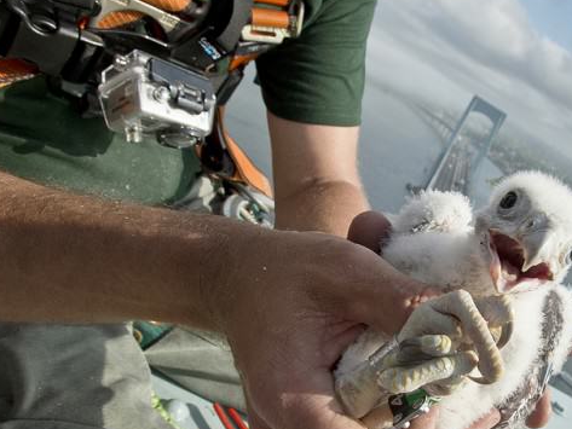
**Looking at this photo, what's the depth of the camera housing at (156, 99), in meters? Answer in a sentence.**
The distance from the camera to the camera housing at (156, 99) is 0.456 meters.

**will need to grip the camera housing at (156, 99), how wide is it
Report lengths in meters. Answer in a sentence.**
To grasp the camera housing at (156, 99), the gripper must open about 0.056 meters.

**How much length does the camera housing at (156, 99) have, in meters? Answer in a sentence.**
The estimated length of the camera housing at (156, 99) is 0.079 meters.

